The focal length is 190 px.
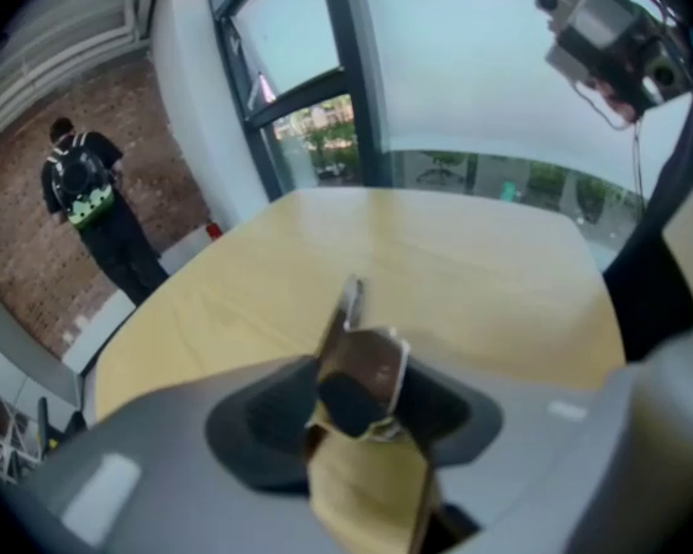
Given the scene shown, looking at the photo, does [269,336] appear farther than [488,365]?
Yes

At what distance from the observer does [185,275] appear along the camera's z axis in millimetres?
294

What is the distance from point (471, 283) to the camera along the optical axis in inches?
6.10

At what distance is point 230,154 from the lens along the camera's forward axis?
98.5cm

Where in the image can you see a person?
(95,201)

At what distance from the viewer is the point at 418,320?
0.145 meters

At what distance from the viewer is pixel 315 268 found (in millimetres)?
221

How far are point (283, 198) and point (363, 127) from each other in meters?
0.420

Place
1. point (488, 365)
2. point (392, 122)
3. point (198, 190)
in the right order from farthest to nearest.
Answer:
point (198, 190), point (392, 122), point (488, 365)

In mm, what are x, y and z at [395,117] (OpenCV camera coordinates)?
(188, -621, 567)

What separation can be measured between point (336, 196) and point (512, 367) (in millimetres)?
390

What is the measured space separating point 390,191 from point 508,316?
0.299 metres

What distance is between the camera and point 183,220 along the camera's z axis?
1.726 metres

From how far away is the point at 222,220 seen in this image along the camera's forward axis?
1716 mm

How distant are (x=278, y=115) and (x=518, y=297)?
124.5 cm

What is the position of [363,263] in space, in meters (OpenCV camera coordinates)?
(0.019, -0.015, 0.208)

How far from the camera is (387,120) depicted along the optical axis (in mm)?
582

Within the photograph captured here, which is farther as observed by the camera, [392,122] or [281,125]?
[281,125]
